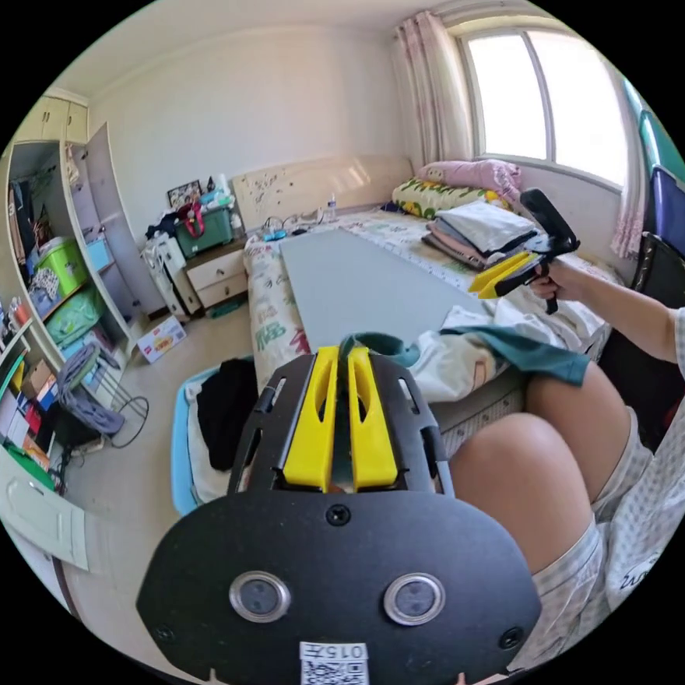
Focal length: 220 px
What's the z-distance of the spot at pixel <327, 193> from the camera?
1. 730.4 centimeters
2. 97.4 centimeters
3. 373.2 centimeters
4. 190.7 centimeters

4

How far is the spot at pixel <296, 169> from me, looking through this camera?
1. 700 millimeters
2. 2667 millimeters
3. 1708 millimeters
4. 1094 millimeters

3

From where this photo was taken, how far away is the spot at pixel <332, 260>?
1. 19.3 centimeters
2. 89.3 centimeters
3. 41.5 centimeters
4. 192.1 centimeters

2

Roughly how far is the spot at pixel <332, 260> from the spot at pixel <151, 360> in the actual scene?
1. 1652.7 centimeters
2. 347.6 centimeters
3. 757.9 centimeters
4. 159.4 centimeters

4

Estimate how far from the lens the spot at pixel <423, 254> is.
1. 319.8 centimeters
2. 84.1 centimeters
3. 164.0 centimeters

2

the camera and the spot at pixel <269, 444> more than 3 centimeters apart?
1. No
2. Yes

2

